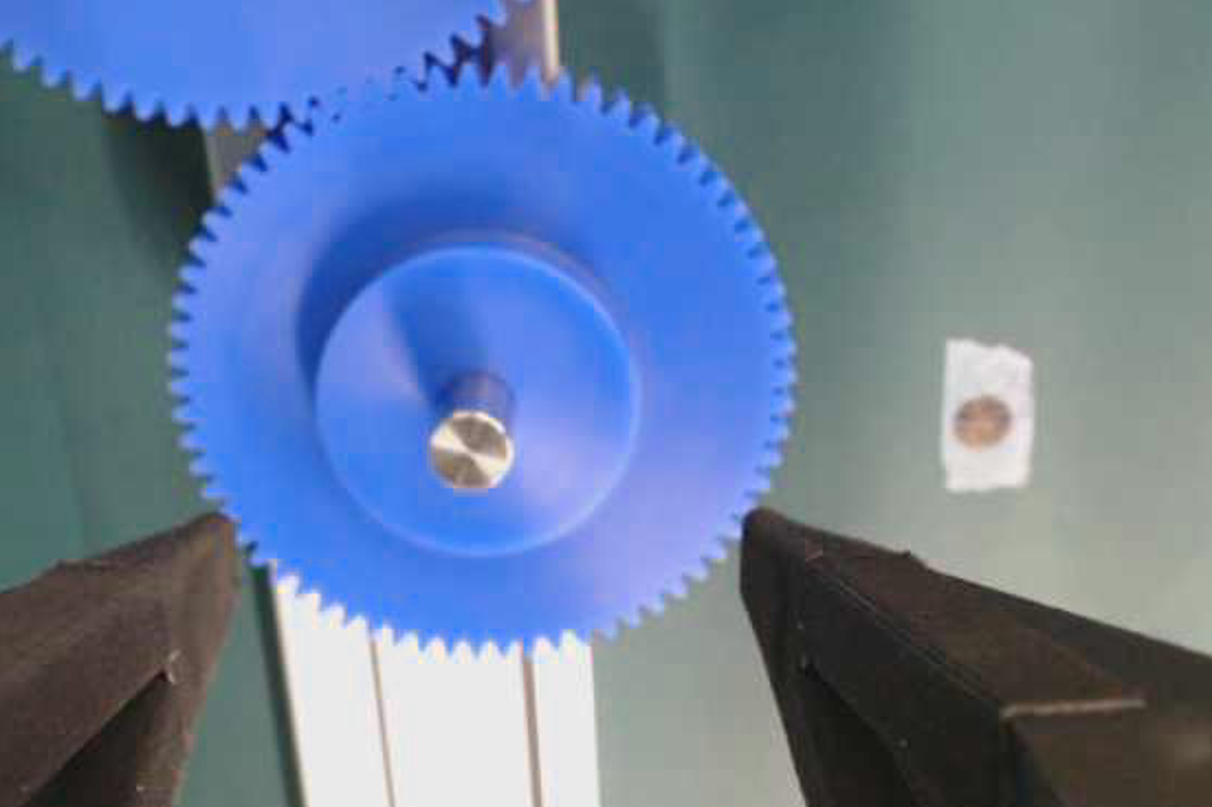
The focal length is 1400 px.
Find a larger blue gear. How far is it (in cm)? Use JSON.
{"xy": [531, 236], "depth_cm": 19.7}
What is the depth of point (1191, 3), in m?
0.26
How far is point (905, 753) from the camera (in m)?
0.11
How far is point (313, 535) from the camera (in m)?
0.22
